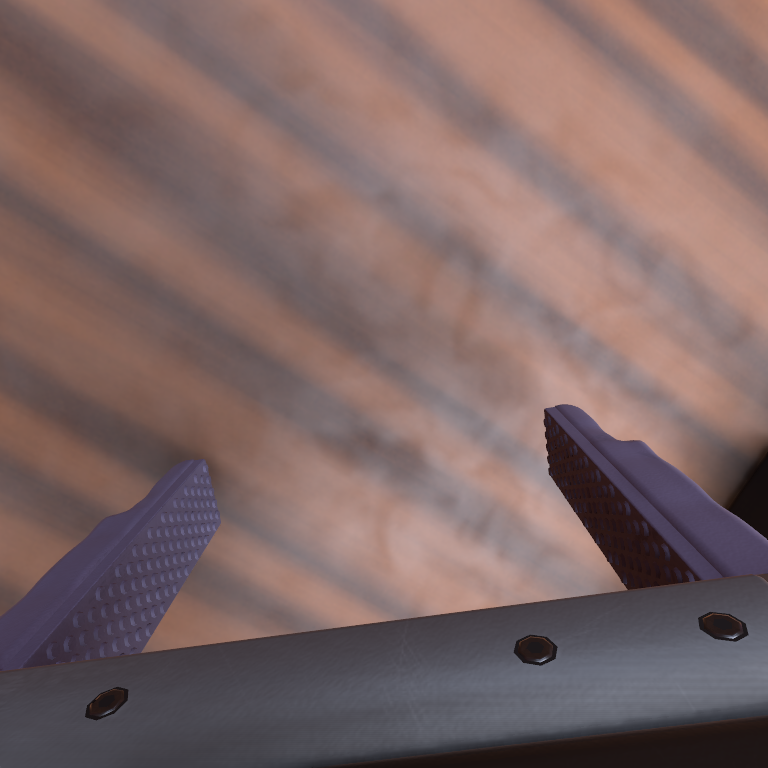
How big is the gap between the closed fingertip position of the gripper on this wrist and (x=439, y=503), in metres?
0.05

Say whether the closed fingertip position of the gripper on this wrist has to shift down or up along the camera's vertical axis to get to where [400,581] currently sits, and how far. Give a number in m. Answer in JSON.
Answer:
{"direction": "down", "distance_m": 0.051}

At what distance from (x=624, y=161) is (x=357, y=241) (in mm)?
104

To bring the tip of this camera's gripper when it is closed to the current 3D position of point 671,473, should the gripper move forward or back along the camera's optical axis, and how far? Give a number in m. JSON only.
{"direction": "back", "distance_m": 0.064}

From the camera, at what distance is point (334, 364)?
205 millimetres

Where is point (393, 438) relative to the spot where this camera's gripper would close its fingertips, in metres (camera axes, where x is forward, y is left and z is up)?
(0.028, -0.006, 0.007)

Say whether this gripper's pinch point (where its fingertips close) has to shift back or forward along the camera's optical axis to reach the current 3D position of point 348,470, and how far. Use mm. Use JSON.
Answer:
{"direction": "forward", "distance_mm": 28}

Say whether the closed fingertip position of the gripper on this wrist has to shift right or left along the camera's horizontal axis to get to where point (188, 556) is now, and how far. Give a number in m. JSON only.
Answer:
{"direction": "left", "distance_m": 0.054}

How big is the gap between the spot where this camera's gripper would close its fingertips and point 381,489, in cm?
3.3

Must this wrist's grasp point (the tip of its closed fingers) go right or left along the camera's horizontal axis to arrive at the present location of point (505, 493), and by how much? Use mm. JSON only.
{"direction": "right", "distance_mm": 50}

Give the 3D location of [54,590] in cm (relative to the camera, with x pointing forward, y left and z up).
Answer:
(11.4, 6.8, -4.2)

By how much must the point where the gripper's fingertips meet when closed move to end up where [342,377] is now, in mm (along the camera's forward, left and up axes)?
(22, 13, 30)

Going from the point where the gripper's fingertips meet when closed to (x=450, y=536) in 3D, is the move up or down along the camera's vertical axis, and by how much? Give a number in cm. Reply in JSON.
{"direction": "down", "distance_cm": 3.3}

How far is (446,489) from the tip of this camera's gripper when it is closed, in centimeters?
4.5

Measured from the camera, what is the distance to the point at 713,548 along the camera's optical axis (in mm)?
92

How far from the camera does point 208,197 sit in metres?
0.19

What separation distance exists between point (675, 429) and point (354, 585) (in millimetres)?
144

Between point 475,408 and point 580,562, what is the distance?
0.265 feet

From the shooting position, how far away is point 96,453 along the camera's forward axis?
0.20 m

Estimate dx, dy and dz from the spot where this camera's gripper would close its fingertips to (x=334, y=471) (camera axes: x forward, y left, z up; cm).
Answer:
(2.7, 1.7, -0.6)
